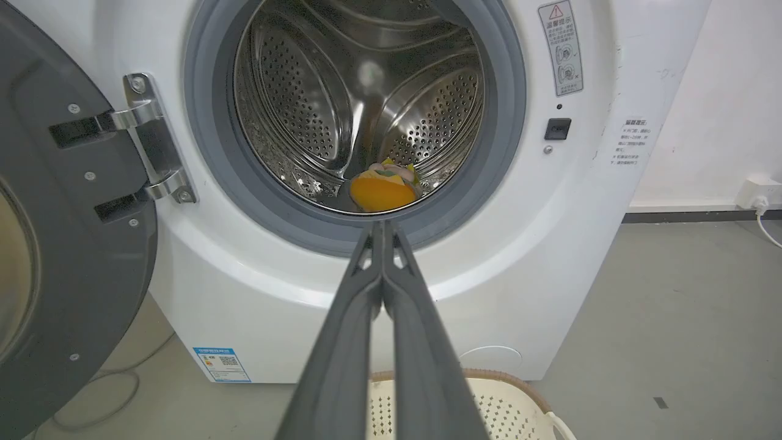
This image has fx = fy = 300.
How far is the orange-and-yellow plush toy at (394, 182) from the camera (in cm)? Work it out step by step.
Real size ≈ 14.4 cm
Endpoints: (352, 198), (417, 174)
Size in pixels = √((417 - 352)² + (198 - 174)²) = 69 px
Distance = focal length × real size / size in pixels = 300 × 14.4 / 69 = 62.6 cm
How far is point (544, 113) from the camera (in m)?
0.293
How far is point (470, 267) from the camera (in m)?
0.399
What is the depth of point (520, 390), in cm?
40.5
